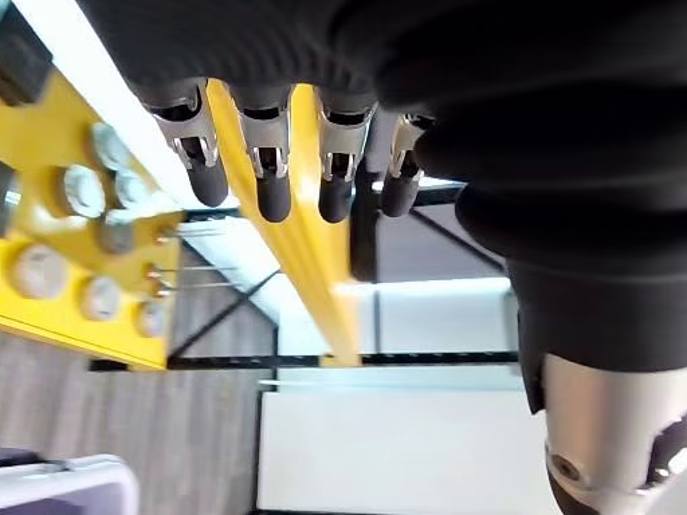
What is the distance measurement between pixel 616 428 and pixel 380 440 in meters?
2.346

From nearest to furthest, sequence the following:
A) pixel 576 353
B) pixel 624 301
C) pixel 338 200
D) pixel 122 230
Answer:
pixel 624 301 → pixel 576 353 → pixel 338 200 → pixel 122 230

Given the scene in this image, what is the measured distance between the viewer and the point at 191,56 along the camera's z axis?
0.268ft

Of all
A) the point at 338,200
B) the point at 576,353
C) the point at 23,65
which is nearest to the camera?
the point at 576,353

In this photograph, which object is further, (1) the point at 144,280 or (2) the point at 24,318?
(1) the point at 144,280

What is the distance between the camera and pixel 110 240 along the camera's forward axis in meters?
0.804

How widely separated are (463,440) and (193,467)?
1.388 m

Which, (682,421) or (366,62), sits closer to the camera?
(366,62)

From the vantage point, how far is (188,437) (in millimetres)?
1422

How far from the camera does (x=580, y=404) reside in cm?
11.9

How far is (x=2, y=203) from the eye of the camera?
0.548 metres

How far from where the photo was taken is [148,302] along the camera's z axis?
90.1 centimetres

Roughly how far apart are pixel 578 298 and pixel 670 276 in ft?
0.066

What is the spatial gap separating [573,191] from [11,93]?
78.0cm

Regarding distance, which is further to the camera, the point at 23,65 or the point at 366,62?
the point at 23,65

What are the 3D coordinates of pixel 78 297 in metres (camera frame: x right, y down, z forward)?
(-0.462, 0.070, 0.724)

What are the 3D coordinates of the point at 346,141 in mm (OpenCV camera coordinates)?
(1, -38, 137)

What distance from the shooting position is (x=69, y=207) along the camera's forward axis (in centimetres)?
71.3

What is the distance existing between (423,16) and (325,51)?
0.91 inches

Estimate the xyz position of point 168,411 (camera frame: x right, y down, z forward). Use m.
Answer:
(-0.568, 0.501, 1.324)

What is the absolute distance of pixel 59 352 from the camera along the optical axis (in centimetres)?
94.1

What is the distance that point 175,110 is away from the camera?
115 millimetres

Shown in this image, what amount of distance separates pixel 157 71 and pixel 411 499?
2.438 metres
